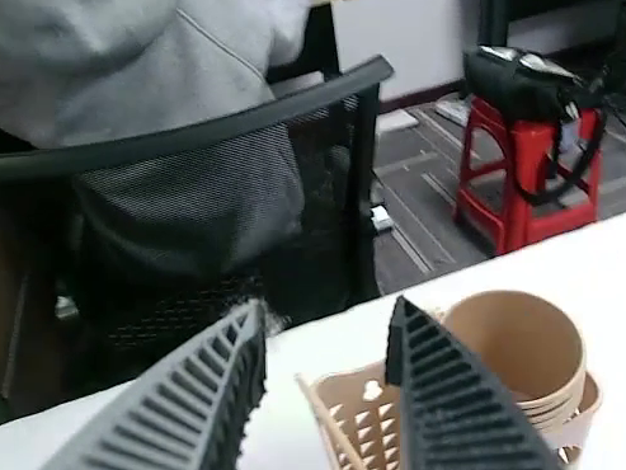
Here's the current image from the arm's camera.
Verify: the point at (535, 37) has smaller depth from the camera than the basket located at (381, 440).

no

